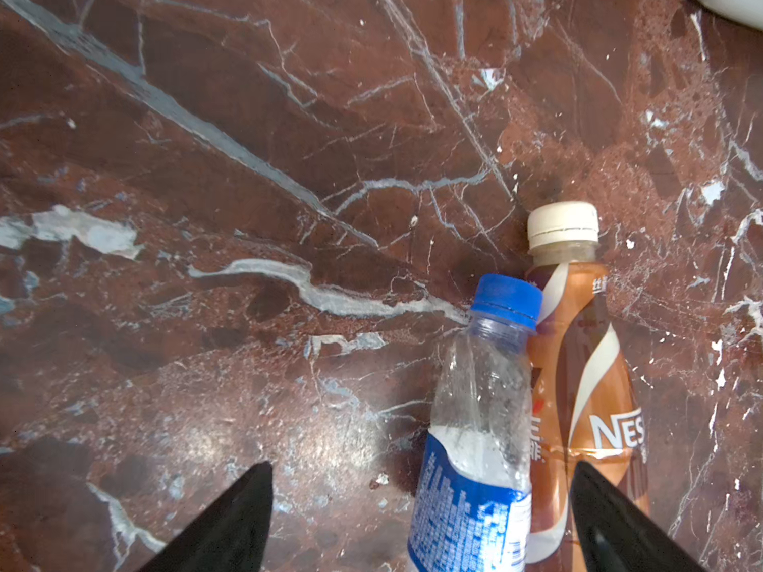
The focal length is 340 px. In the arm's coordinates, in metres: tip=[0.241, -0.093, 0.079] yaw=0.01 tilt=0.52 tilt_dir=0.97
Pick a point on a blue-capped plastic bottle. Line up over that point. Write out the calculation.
Blue-capped plastic bottle: at (471, 515)
Spot straight below the gripper: (369, 397)
Offset right in the picture ≈ 0.026 m
Offset up in the picture ≈ -0.024 m
Picture right, in the arm's axes = (cos(yaw), sin(yaw)) = (cos(0.01), sin(0.01)) = (1.000, 0.010)
Picture up, in the arm's axes = (-sin(yaw), cos(yaw)) = (-0.010, 1.000)
Move = offset right × picture right + offset up × picture up = 0.026 × (1.000, 0.010) + (-0.024) × (-0.010, 1.000) = (0.026, -0.024) m
Goal = tip + move = (0.241, -0.093) + (0.026, -0.024) = (0.267, -0.117) m
Distance to move = √(0.026² + (-0.024)²) = 0.035 m
Lined up to begin with (within 0.02 m)? 0.035 ≥ 0.02, so no
